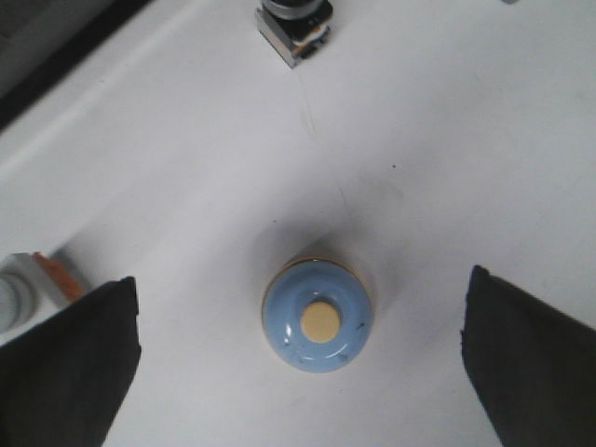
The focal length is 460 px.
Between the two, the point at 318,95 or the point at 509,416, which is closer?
the point at 509,416

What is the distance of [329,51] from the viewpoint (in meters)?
0.279

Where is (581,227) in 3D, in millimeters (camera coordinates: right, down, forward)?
(164, 14, 267)

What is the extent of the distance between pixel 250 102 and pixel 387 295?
0.140 metres

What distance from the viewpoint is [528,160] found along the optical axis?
27.1 centimetres

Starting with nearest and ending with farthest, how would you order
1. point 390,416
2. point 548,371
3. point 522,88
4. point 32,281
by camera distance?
point 548,371, point 32,281, point 390,416, point 522,88

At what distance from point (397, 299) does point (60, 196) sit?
0.206 metres

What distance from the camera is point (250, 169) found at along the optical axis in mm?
272

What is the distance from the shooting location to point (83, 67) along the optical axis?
0.918 feet

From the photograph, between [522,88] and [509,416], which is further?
[522,88]

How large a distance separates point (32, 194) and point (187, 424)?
160 millimetres

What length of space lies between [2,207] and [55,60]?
0.092 metres

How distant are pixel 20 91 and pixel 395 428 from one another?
291 millimetres

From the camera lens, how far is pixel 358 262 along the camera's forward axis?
0.871 ft

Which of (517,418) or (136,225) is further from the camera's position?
(136,225)

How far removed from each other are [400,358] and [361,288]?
2.06 inches

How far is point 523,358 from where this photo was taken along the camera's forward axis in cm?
8.4

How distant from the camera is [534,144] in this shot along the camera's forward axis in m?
0.272

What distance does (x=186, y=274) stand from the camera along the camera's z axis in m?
0.266

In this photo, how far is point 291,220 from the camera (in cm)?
26.9

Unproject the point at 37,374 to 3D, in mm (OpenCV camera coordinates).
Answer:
(-40, 26, 70)

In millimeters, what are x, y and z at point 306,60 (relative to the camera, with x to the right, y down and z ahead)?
(5, -87, 279)

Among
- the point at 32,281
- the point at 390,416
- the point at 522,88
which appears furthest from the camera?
the point at 522,88
